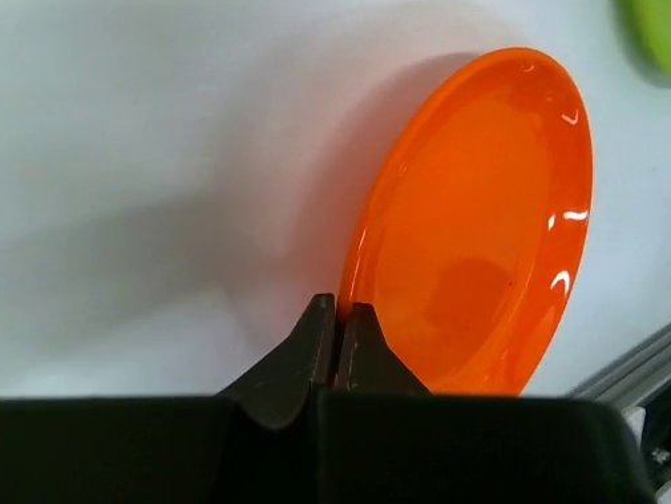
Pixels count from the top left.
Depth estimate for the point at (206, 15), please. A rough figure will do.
14 cm.
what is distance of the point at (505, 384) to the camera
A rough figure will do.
23 cm.
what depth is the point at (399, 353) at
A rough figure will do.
19 cm.
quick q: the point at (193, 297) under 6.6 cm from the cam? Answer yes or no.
No.
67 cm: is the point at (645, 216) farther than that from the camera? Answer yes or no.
No.
